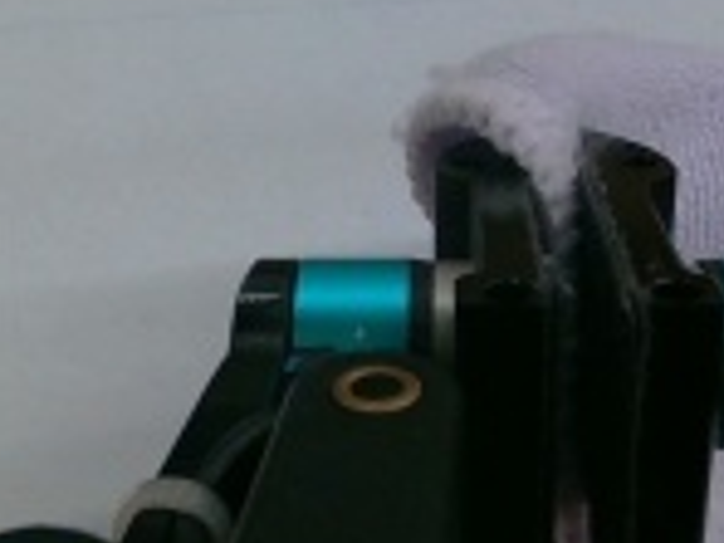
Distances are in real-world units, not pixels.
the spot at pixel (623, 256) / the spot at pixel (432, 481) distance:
2.9 centimetres
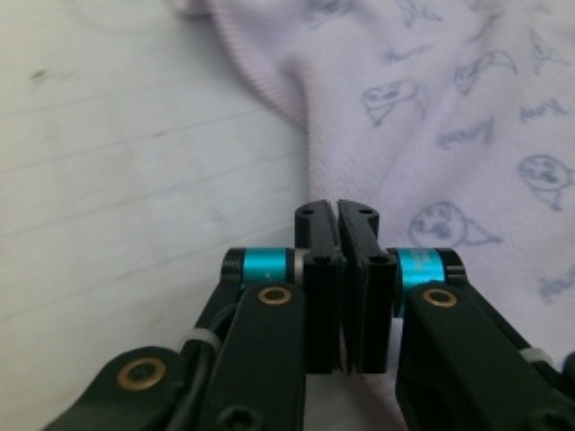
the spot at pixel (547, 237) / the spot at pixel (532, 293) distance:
2.4 centimetres
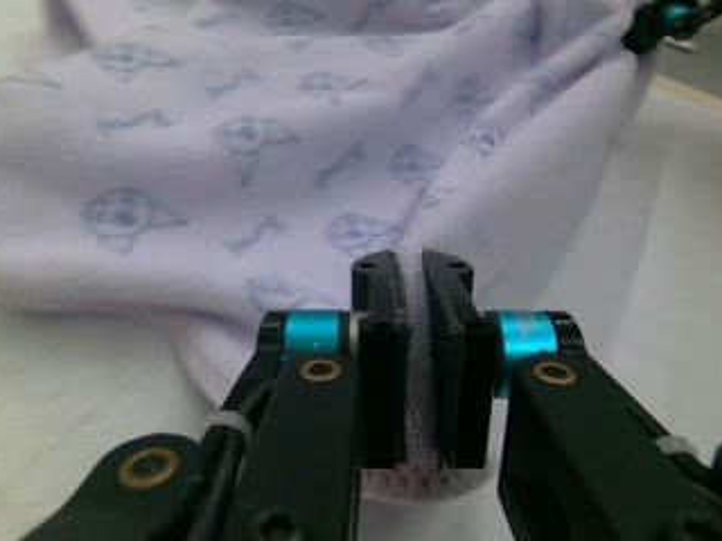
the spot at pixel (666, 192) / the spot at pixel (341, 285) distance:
21.6 centimetres
